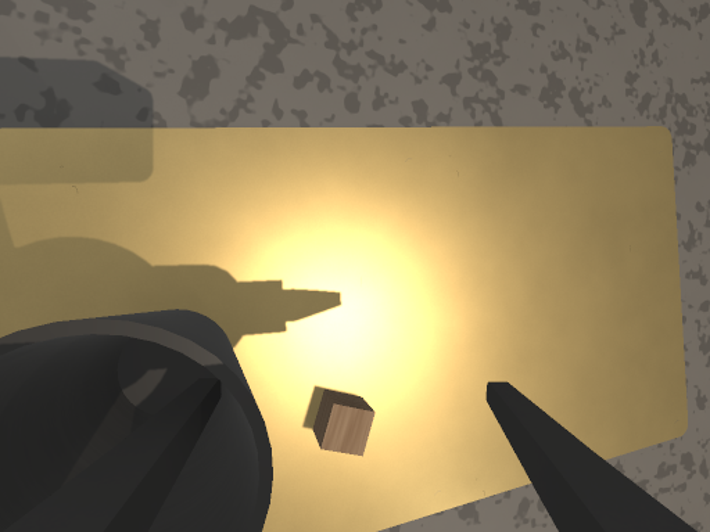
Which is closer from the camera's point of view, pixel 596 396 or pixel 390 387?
pixel 390 387

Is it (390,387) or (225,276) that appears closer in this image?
(225,276)

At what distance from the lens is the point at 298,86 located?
0.184 metres

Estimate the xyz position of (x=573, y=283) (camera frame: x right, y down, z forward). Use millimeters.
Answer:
(131, 10, 231)

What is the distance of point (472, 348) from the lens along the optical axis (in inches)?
8.34

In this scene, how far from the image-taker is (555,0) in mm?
225

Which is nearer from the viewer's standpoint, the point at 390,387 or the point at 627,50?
the point at 390,387

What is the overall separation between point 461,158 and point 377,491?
181mm

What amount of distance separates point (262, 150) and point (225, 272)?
0.194 feet

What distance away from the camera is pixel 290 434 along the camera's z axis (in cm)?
18.5

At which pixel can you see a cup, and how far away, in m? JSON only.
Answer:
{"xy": [118, 395], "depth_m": 0.157}

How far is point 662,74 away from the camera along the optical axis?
24.9 centimetres

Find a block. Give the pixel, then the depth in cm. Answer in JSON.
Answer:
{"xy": [343, 423], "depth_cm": 17.1}

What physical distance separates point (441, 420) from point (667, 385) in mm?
167

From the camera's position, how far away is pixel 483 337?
214 mm

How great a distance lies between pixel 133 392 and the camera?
0.531 feet

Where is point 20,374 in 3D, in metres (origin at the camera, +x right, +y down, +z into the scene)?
(-0.080, 0.026, 0.092)

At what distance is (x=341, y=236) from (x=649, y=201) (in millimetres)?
206

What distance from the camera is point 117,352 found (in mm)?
156
